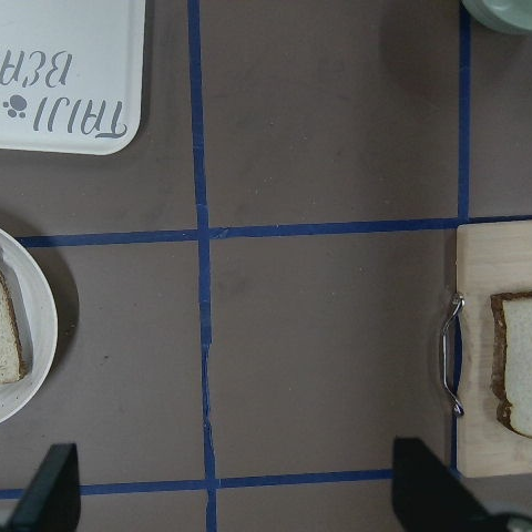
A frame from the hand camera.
Judging by the picture, is the bread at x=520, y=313 right of the gripper or left of it? -> right
If the gripper wants to line up with the wooden board at x=500, y=255, which way should it move laterally? -> right
